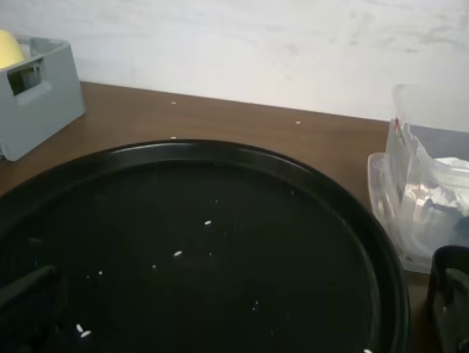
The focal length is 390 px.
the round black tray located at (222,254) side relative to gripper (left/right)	Left
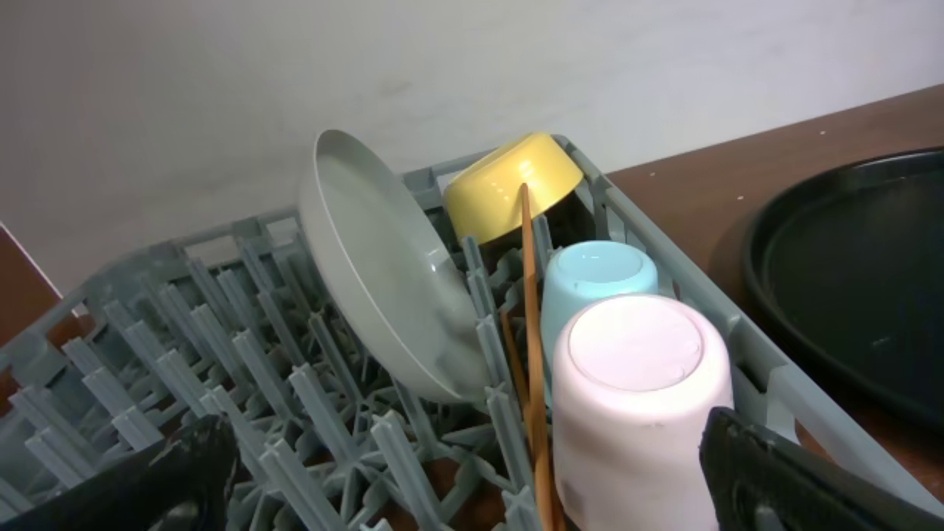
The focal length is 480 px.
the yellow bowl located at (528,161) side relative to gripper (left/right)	Right
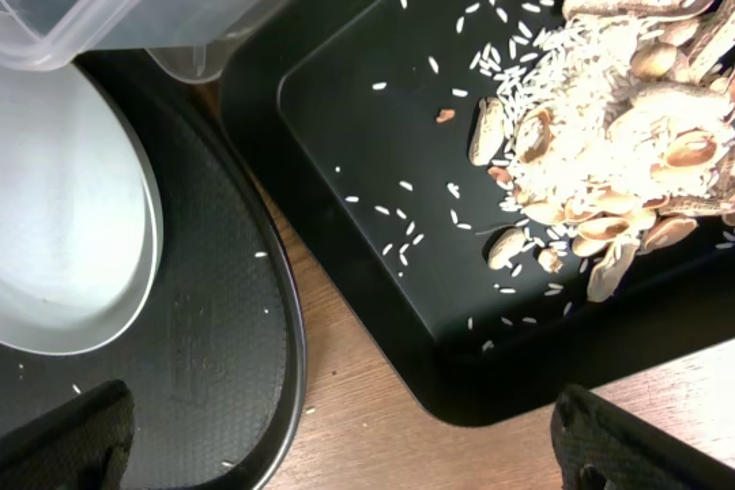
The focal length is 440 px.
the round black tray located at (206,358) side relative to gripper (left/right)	Left
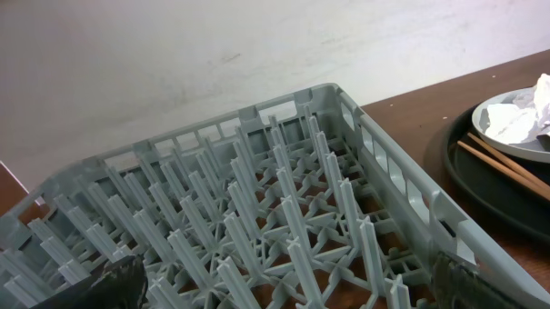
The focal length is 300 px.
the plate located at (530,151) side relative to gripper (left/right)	Right
